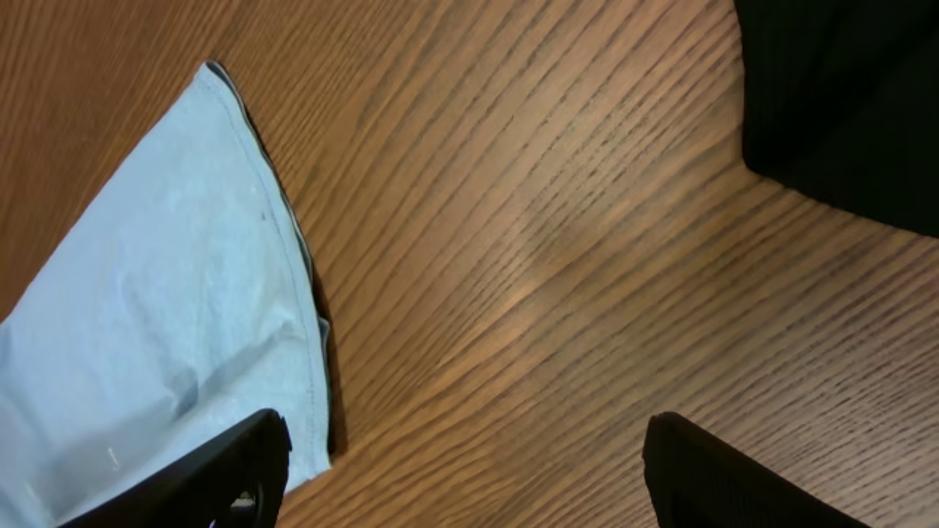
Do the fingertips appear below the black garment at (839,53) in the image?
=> Yes.
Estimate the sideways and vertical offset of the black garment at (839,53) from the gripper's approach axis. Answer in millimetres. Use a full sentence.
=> It's 126 mm to the right and 69 mm up in the gripper's frame.
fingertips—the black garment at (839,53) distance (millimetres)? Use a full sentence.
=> The distance separating the black garment at (839,53) from the fingertips is 177 mm.
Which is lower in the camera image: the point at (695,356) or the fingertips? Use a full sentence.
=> In the camera image, the fingertips appear lower than the point at (695,356).
